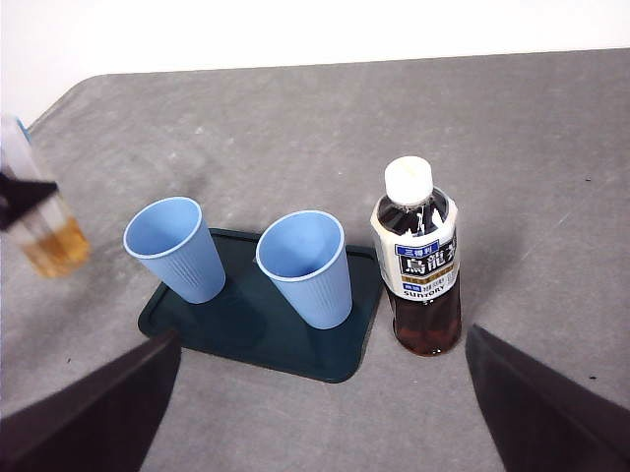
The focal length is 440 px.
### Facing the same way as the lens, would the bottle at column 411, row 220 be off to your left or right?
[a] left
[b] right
[b] right

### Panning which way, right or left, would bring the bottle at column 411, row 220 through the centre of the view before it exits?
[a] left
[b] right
[b] right

